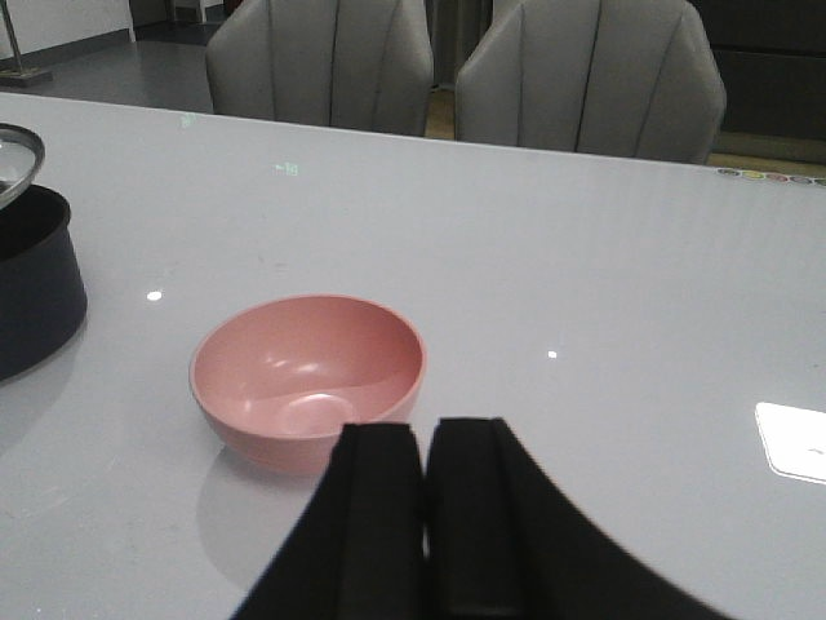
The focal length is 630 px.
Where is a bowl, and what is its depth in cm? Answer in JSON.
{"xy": [297, 368], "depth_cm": 40.5}
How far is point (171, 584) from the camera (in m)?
0.31
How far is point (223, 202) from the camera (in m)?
0.69
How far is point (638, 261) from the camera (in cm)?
59.9
